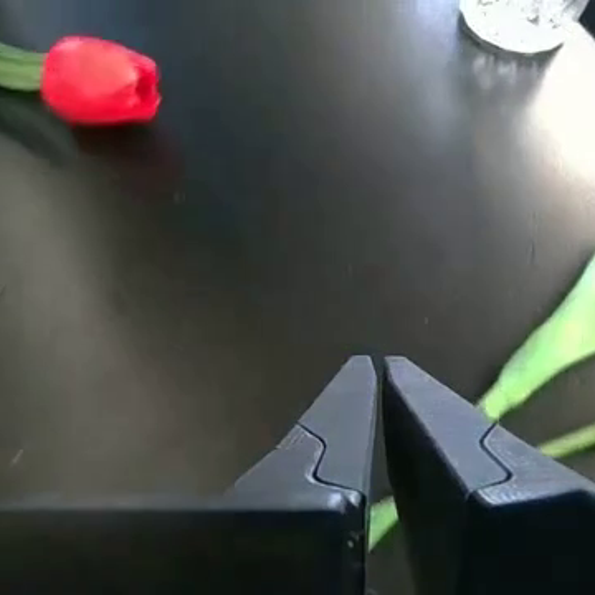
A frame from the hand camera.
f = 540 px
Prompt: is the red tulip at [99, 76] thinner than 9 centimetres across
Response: Yes.

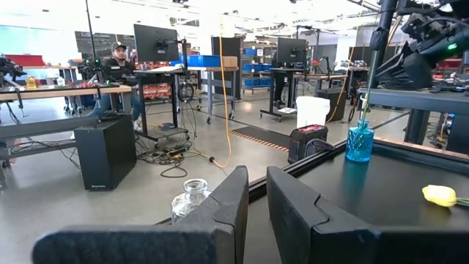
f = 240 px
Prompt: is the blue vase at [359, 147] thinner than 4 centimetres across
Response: No.

